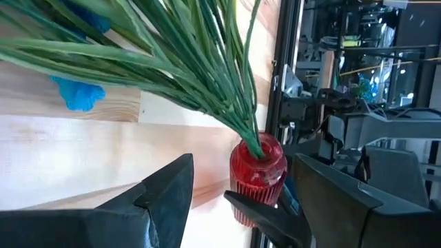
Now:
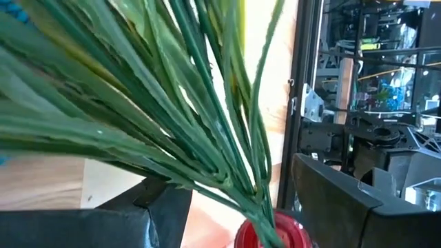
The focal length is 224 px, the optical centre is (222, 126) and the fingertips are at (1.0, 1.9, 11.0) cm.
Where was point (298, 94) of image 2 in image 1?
[280, 72]
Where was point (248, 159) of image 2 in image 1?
[242, 94]
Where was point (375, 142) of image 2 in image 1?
[338, 109]
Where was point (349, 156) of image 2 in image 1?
[320, 124]
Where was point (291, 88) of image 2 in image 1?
[274, 68]
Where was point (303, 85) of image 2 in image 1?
[284, 65]
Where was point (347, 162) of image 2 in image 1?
[318, 128]
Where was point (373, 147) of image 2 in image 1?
[336, 112]
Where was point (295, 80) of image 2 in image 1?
[277, 61]
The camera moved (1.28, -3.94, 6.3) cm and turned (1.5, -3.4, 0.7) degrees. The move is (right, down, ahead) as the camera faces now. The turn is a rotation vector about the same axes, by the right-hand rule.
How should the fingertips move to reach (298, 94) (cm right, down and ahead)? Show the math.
Match in image 1: (280, 72)
Lens distortion: small
Without the rotation = (280, 72) rotated by (-1.5, 3.4, -0.7) degrees = (293, 77)
Parallax in y = 77 - 94 = -17 px
Pixels from centre = 77 - 126 = -49 px
Depth = (focal length × move down - pixels from centre × move ahead) / parallax = (224 × (-3.94) - (-49) × 6.3) / (-17) = (-882.56 - (-308.7)) / (-17) = -573.86 / (-17) = 33.8 cm
Right of the camera = (x - centre x) × depth / focal length = (298 - 222) × 33.8 / 224 = 11.5 cm
Down from the camera = (y - centre y) × depth / focal length = (94 - 126) × 33.8 / 224 = -4.8 cm
Offset = (right, down, depth) - fingertips = (11.5, -4.8, 33.8) - (1.0, 1.9, 11.0) = (10.5, -6.7, 22.8) cm
Between the fingers? no
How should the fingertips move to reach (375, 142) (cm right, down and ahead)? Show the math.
Match in image 1: (338, 109)
Lens distortion: small
Without the rotation = (338, 109) rotated by (-1.5, 3.4, -0.7) degrees = (355, 113)
Parallax in y = 113 - 142 = -29 px
Pixels from centre = 113 - 126 = -13 px
Depth = (focal length × move down - pixels from centre × move ahead) / parallax = (224 × (-3.94) - (-13) × 6.3) / (-29) = (-882.56 - (-81.9)) / (-29) = -800.66 / (-29) = 27.6 cm
Right of the camera ≈ 19.0 cm
Down from the camera ≈ 2.1 cm
Offset = (right, down, depth) - fingertips = (19.0, 2.1, 27.6) - (1.0, 1.9, 11.0) = (18.0, 0.2, 16.6) cm
Between the fingers? no
